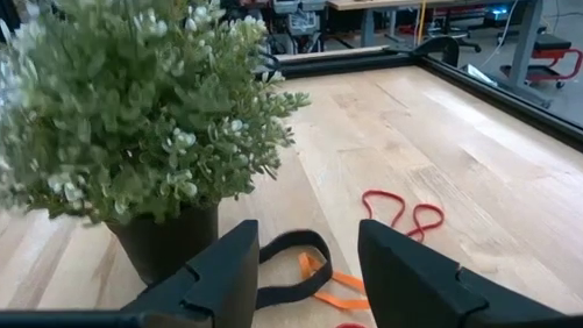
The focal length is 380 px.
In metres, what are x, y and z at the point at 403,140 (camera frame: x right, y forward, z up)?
(0.137, 0.474, 0.029)

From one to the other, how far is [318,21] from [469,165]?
1.950 m

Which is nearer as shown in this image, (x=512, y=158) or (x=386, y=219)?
(x=386, y=219)

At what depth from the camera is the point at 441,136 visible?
1.560ft

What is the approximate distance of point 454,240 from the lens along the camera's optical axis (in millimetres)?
312

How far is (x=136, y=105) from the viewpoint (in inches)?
6.58

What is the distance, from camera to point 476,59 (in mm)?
3432

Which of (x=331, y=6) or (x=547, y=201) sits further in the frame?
(x=331, y=6)

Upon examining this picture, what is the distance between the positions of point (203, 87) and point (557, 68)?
12.057ft

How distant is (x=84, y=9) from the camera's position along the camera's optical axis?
0.164m

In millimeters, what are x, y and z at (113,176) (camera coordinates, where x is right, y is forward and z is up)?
(-85, 174, -6)

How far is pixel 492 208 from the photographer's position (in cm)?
34.6

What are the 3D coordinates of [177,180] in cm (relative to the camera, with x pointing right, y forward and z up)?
(-5.5, 17.8, -0.8)

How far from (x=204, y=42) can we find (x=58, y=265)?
23.8 cm

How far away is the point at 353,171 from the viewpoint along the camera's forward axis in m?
0.412

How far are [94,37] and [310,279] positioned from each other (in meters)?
0.198

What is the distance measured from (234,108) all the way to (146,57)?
4.9 centimetres

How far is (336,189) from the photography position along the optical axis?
384 mm

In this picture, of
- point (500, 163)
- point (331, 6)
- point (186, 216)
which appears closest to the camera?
point (186, 216)

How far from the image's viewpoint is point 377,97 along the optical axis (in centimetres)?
61.0

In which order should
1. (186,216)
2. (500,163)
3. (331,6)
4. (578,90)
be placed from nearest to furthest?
(186,216)
(500,163)
(331,6)
(578,90)

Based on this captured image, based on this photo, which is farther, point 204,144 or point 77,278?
point 77,278

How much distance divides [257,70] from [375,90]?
1.528 feet
